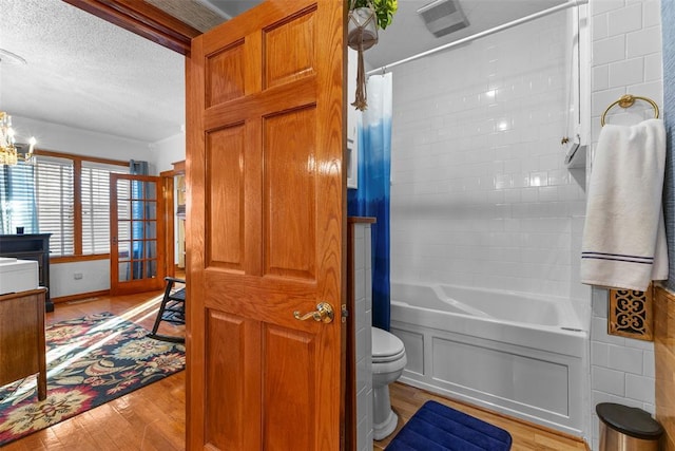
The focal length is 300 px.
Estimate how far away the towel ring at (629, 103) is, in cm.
126.3
